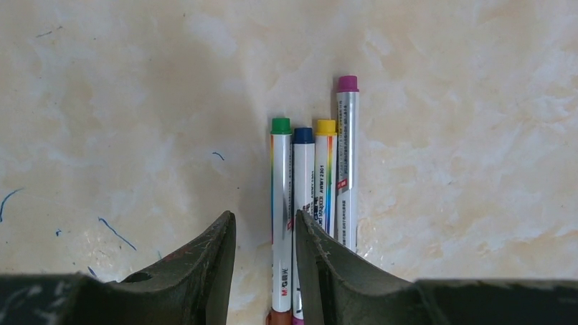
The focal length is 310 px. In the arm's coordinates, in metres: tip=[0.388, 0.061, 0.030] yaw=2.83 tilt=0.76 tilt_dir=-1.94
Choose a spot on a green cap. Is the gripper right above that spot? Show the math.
Green cap: pixel (281, 123)
Where the gripper would land: (264, 211)
Offset right in the image ≈ 0.008 m
Offset up in the image ≈ 0.045 m
Image right, in the arm's axes = (cos(yaw), sin(yaw)) = (cos(2.83), sin(2.83)) = (-0.952, 0.307)
Image up, in the arm's axes = (-sin(yaw), cos(yaw)) = (-0.307, -0.952)
Move = offset right × image right + offset up × image up = 0.008 × (-0.952, 0.307) + 0.045 × (-0.307, -0.952) = (-0.021, -0.040) m
Goal = tip + move = (0.388, 0.061) + (-0.021, -0.040) = (0.367, 0.021) m
Length of the move = √((-0.021)² + (-0.040)²) = 0.045 m
Lined up (within 0.02 m)? 0.045 ≥ 0.02, so no
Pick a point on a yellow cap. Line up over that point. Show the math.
Yellow cap: pixel (325, 125)
Where the gripper would land: (264, 211)
Offset right in the image ≈ 0.029 m
Offset up in the image ≈ 0.044 m
Image right, in the arm's axes = (cos(yaw), sin(yaw)) = (cos(2.83), sin(2.83)) = (-0.952, 0.307)
Image up, in the arm's axes = (-sin(yaw), cos(yaw)) = (-0.307, -0.952)
Move = offset right × image right + offset up × image up = 0.029 × (-0.952, 0.307) + 0.044 × (-0.307, -0.952) = (-0.041, -0.033) m
Goal = tip + move = (0.388, 0.061) + (-0.041, -0.033) = (0.347, 0.028) m
Length of the move = √((-0.041)² + (-0.033)²) = 0.053 m
Lined up to begin with (within 0.02 m)? 0.053 ≥ 0.02, so no
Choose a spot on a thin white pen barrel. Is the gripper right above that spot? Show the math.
Thin white pen barrel: pixel (281, 153)
Where the gripper would land: (264, 211)
Offset right in the image ≈ 0.008 m
Offset up in the image ≈ 0.031 m
Image right, in the arm's axes = (cos(yaw), sin(yaw)) = (cos(2.83), sin(2.83)) = (-0.952, 0.307)
Image up, in the arm's axes = (-sin(yaw), cos(yaw)) = (-0.307, -0.952)
Move = offset right × image right + offset up × image up = 0.008 × (-0.952, 0.307) + 0.031 × (-0.307, -0.952) = (-0.017, -0.027) m
Goal = tip + move = (0.388, 0.061) + (-0.017, -0.027) = (0.371, 0.034) m
Length of the move = √((-0.017)² + (-0.027)²) = 0.032 m
Lined up (within 0.02 m)? 0.032 ≥ 0.02, so no
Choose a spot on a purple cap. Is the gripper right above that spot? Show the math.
Purple cap: pixel (348, 80)
Where the gripper would land: (264, 211)
Offset right in the image ≈ 0.040 m
Offset up in the image ≈ 0.065 m
Image right, in the arm's axes = (cos(yaw), sin(yaw)) = (cos(2.83), sin(2.83)) = (-0.952, 0.307)
Image up, in the arm's axes = (-sin(yaw), cos(yaw)) = (-0.307, -0.952)
Move = offset right × image right + offset up × image up = 0.040 × (-0.952, 0.307) + 0.065 × (-0.307, -0.952) = (-0.058, -0.050) m
Goal = tip + move = (0.388, 0.061) + (-0.058, -0.050) = (0.330, 0.011) m
Length of the move = √((-0.058)² + (-0.050)²) = 0.077 m
Lined up (within 0.02 m)? 0.077 ≥ 0.02, so no
